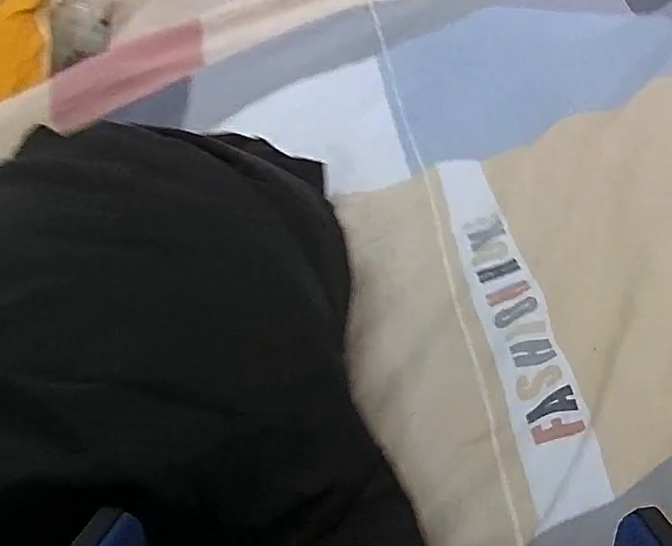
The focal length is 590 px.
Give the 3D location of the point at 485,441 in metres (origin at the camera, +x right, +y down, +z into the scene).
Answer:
(0.051, 0.057, 0.188)

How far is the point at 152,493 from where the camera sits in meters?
0.128

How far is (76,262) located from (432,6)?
0.469 metres

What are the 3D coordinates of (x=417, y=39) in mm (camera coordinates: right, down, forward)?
(64, -193, 453)

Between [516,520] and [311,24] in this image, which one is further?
[311,24]

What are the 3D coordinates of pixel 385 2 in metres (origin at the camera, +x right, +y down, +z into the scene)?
(0.046, -0.279, 0.555)

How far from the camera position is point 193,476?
0.132 metres

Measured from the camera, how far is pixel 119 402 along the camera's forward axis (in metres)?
0.132

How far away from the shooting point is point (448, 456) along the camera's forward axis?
0.617 feet

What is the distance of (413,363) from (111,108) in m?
0.492

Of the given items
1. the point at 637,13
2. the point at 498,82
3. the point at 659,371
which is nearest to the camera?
the point at 659,371

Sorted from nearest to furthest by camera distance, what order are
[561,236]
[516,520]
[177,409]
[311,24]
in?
[177,409], [516,520], [561,236], [311,24]

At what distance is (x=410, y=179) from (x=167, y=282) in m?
0.207

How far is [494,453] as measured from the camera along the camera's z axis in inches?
7.16

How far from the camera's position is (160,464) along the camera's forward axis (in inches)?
5.05

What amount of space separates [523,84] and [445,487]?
30.0 centimetres

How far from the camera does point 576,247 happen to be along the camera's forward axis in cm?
25.8

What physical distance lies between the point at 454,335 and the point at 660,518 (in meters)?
0.147

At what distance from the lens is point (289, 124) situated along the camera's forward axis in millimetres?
414

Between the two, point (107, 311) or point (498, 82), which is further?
point (498, 82)

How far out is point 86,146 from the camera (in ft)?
0.656

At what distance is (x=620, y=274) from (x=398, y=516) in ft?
0.503

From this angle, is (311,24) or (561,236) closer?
(561,236)
